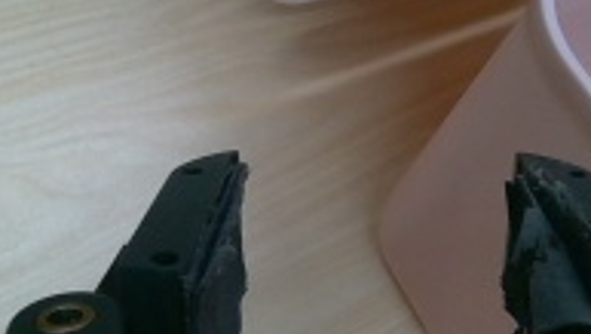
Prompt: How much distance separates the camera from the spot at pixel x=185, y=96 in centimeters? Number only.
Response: 25.3

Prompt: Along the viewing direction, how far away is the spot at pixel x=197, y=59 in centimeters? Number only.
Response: 26.1

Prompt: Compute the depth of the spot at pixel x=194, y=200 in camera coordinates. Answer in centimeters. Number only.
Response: 8.9

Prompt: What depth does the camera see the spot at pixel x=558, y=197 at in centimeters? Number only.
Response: 9.0

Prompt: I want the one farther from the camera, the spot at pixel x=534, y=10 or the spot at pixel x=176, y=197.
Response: spot at pixel x=534, y=10

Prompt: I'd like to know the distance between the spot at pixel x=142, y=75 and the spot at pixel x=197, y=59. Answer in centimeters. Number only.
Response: 2.2

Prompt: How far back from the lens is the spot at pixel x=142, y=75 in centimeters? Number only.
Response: 25.3

